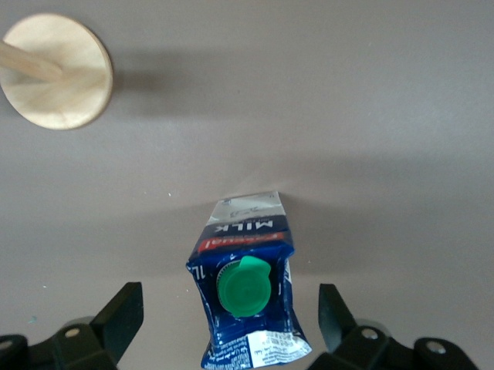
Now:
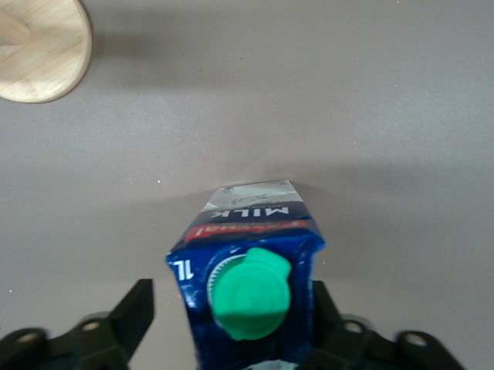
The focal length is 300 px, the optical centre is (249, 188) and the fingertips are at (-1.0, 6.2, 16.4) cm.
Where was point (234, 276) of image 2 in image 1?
[233, 276]
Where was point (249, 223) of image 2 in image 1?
[243, 235]
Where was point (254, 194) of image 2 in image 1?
[248, 207]
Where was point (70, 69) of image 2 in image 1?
[95, 102]
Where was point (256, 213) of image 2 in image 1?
[248, 226]
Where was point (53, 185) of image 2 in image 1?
[80, 198]
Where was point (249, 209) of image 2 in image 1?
[243, 223]
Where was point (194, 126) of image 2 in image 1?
[199, 148]
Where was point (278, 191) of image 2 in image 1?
[267, 204]
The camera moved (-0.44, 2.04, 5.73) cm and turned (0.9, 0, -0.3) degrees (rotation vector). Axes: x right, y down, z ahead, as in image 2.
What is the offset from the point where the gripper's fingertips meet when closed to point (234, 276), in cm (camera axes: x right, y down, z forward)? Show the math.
Same point in image 1: (233, 276)
Lens distortion: small
Corrected for the turn = (233, 276) rotated by (-0.9, 0, 0.3) degrees = (232, 281)
Disparity in y = 281 - 276 = 5 px, too small to triangulate
Depth: about 11.3 cm
Right of the camera = (x - centre x) * depth / focal length = (234 - 249) * 11.3 / 300 = -0.6 cm
Down from the camera = (y - centre y) * depth / focal length = (276 - 188) * 11.3 / 300 = 3.3 cm
From the fingertips = (right, down, depth) - fingertips = (-0.6, 3.3, 11.3) - (-1.0, 6.2, 16.4) = (0.4, -2.9, -5.1) cm
If I closed now, would that point be between the fingertips? no
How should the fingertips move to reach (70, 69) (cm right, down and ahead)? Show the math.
Same point in image 1: (95, 102)
Lens distortion: small
Corrected for the turn = (95, 102) rotated by (-0.9, 0, 0.3) degrees = (96, 106)
Disparity in y = 106 - 69 = 37 px
Pixels from centre = 106 - 188 = -82 px
Depth = (focal length * move down - pixels from centre * move ahead) / disparity = (300 * 2.04 - (-82) * 5.73) / 37 = (612 - (-469.86)) / 37 = 1081.86 / 37 = 29.2 cm
Right of the camera: about -17.6 cm
Down from the camera: about -11.7 cm
From the fingertips = (right, down, depth) - fingertips = (-17.6, -11.7, 29.2) - (-1.0, 6.2, 16.4) = (-16.6, -17.9, 12.8) cm
If I closed now, would that point be between the fingertips? no
